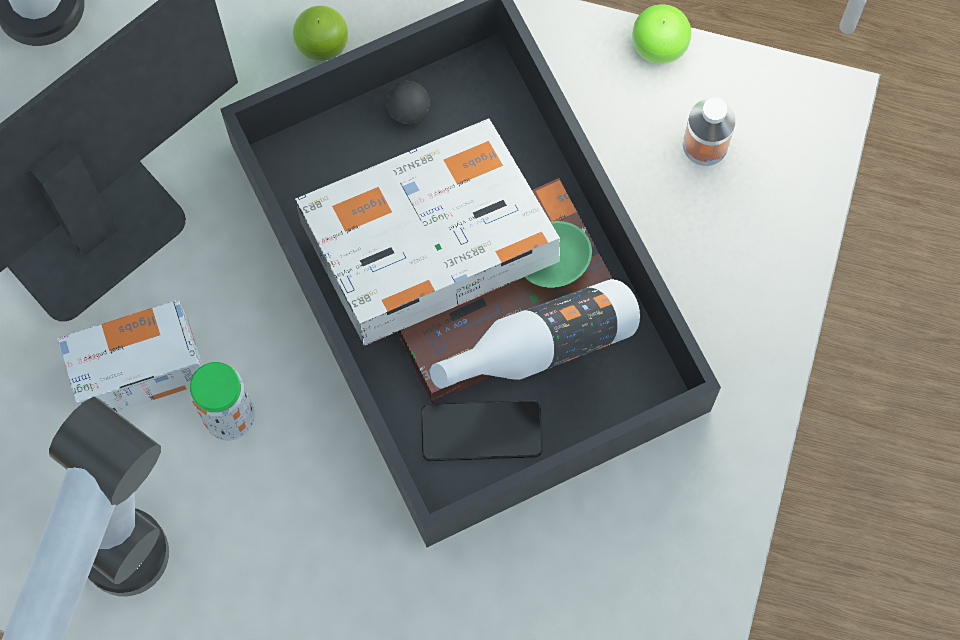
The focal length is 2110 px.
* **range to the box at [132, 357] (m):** 2.6
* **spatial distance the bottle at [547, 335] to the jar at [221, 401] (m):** 0.4
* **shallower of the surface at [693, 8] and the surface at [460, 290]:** surface at [460, 290]
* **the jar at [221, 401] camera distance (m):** 2.5
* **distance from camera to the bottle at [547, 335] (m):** 2.5
